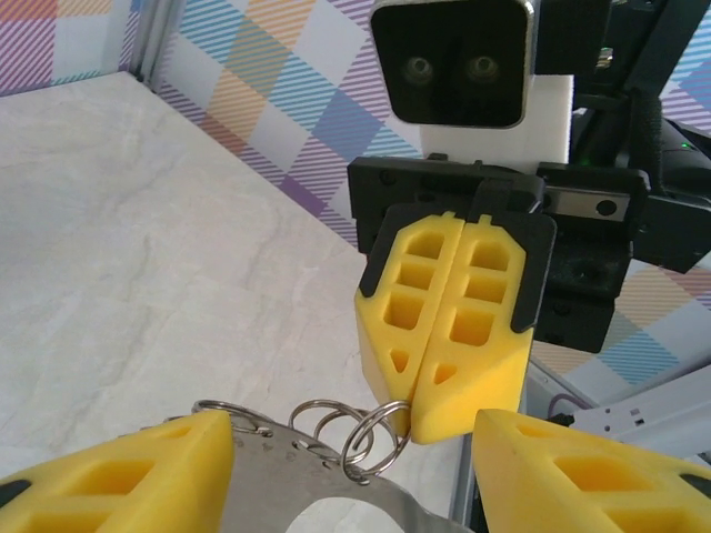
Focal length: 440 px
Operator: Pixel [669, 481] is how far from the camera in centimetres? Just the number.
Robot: 6.2
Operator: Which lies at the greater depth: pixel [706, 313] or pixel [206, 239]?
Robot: pixel [706, 313]
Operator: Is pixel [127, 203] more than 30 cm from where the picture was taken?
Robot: yes
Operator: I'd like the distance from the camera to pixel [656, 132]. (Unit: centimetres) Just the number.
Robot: 18.8
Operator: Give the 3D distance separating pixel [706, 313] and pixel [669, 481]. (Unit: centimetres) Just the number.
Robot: 76.4
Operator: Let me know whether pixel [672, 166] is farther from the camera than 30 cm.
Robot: no
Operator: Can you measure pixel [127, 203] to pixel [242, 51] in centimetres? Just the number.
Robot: 32.1
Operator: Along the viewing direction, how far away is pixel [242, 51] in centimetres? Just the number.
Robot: 67.6
